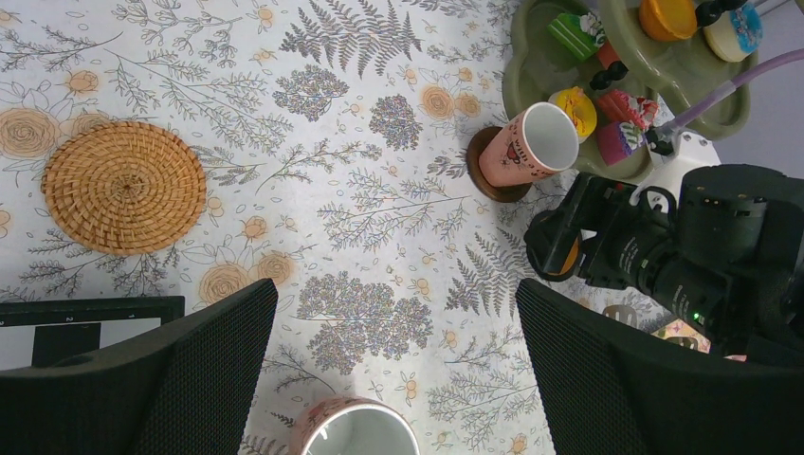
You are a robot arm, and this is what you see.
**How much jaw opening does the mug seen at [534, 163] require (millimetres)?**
62 millimetres.

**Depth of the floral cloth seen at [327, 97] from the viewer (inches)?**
15.8 inches.

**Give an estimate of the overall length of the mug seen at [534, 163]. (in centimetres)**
10.0 centimetres.

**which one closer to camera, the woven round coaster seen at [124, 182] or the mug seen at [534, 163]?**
The woven round coaster.

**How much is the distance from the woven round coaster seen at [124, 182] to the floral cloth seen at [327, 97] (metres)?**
0.191 metres.

